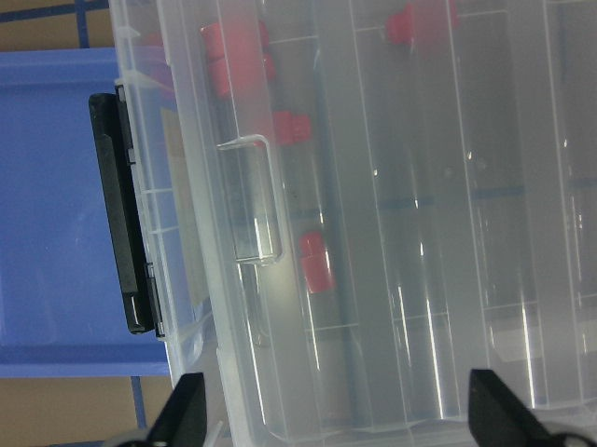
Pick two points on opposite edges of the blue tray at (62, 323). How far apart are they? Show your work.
True span ≈ 33.7 cm
Opposite edges: (79, 50), (84, 375)
Span in pixels = √((84 − 79)² + (375 − 50)²) = 325 px
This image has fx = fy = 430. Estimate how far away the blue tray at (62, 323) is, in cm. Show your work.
Distance = focal length × true span / span in pixels = 430 × 33.7 / 325 = 44.6 cm
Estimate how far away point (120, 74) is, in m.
0.287
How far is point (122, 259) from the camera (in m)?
0.316
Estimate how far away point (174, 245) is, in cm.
30.9
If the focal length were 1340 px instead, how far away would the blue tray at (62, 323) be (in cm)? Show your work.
Distance = focal length × true span / span in pixels = 1340 × 33.7 / 325 = 138.9 cm
